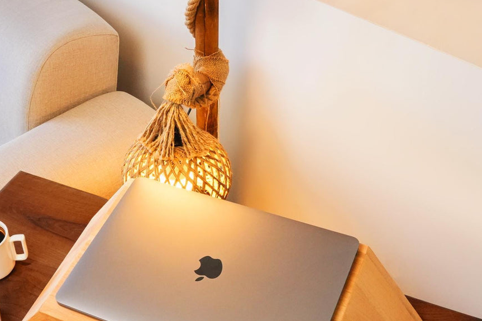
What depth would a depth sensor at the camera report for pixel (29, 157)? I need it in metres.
That's 1.64 meters.
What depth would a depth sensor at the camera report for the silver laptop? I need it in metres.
That's 1.17 meters.
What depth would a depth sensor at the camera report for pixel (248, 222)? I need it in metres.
That's 1.23 meters.
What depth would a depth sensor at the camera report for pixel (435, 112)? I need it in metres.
That's 1.32 meters.
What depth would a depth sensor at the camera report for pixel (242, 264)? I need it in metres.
That's 1.18 meters.
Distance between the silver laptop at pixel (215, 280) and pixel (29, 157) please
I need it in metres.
0.58 meters
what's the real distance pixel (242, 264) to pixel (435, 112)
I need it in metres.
Close to 0.35 meters.
